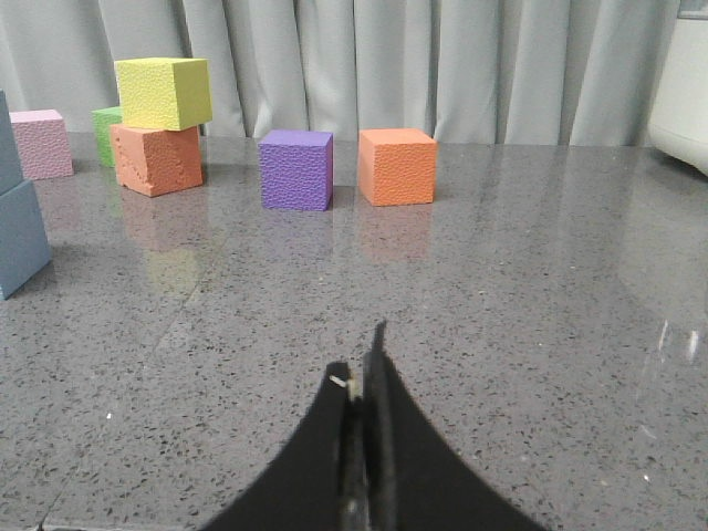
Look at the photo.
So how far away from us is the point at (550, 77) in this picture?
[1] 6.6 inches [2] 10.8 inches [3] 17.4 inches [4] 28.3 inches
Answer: [4]
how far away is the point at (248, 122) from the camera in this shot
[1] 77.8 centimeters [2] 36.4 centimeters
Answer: [1]
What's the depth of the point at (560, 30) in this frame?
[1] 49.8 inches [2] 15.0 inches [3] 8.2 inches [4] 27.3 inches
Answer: [4]
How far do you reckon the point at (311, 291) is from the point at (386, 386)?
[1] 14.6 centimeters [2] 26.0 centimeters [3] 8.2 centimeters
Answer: [2]
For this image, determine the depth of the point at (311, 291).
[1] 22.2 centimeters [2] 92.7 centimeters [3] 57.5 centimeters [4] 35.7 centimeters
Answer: [4]
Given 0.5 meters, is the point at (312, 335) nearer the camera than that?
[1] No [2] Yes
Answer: [2]
